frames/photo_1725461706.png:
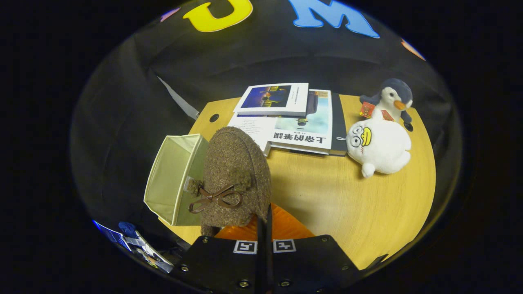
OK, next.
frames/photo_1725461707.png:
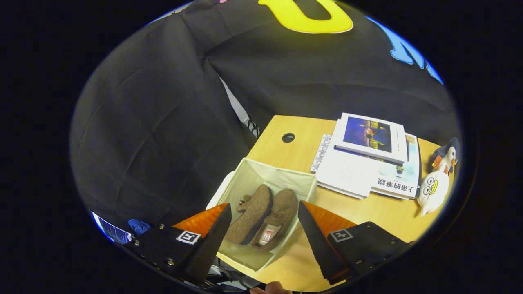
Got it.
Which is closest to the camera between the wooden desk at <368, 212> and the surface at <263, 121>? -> The wooden desk at <368, 212> is closest.
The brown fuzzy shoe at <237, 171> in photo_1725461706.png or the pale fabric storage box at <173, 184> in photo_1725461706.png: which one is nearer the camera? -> The brown fuzzy shoe, it seems.
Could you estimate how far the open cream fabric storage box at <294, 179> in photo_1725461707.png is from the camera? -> Roughly 29.9cm.
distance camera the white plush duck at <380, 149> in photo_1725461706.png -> Around 22.3cm.
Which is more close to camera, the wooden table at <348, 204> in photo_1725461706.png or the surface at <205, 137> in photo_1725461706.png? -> The wooden table at <348, 204> in photo_1725461706.png is closest.
